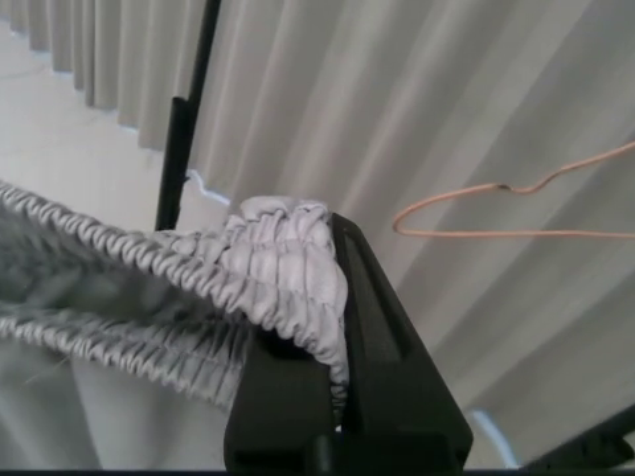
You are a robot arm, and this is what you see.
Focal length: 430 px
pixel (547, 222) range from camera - 40 in
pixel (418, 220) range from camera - 47 in
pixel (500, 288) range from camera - 44 in
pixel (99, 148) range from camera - 65 in
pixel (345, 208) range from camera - 51 in
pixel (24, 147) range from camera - 59 in
